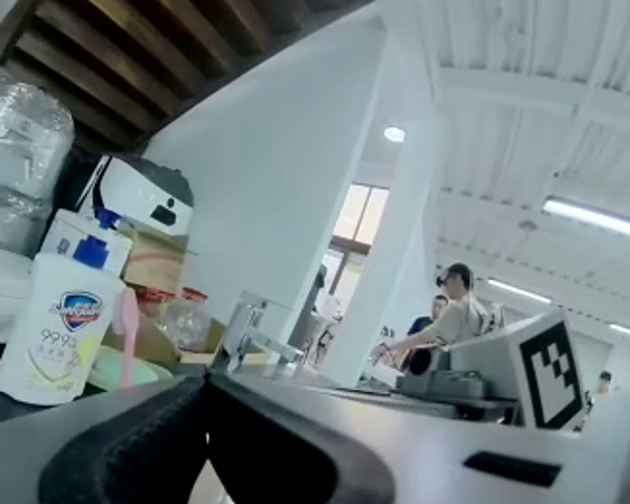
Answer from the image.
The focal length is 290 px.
[request] Give an estimate of the distance between point (89, 300) and point (315, 145). In m, please. Return JSON.
[reply] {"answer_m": 1.40}
[request] What's the z-distance of point (89, 300) from the camera in m? Return JSON.
[reply] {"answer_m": 0.20}
[request] What's the straight distance from point (358, 10) over to point (176, 28) in m? Return JSON.
[reply] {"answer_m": 1.09}
